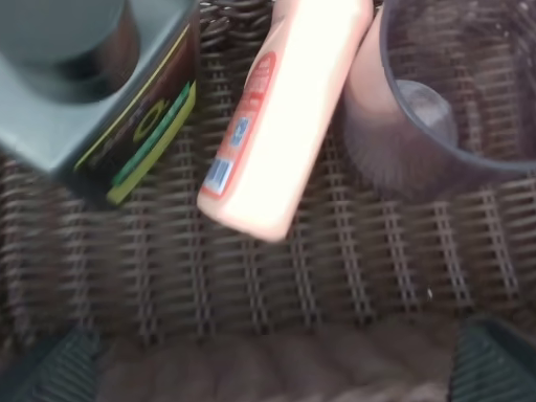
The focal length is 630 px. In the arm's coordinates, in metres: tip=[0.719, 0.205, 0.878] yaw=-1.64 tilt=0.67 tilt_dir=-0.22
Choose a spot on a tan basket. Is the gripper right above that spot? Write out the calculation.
Tan basket: pixel (151, 275)
Spot straight below the gripper: (234, 348)
Gap right in the image ≈ -0.029 m
Gap up in the image ≈ 0.027 m
Image right, in the arm's axes = (cos(yaw), sin(yaw)) = (cos(-1.64), sin(-1.64)) = (-0.069, -0.998)
Image up, in the arm's axes = (-sin(yaw), cos(yaw)) = (0.998, -0.069)
Move = gap right · image right + gap up · image up = -0.029 · (-0.069, -0.998) + 0.027 · (0.998, -0.069) = (0.029, 0.027) m
New position = tip + move = (0.719, 0.205) + (0.029, 0.027) = (0.748, 0.232) m
Length of the move = √(0.029² + 0.027²) = 0.040 m
Lined up (within 0.02 m)? 0.040 ≥ 0.02, so no
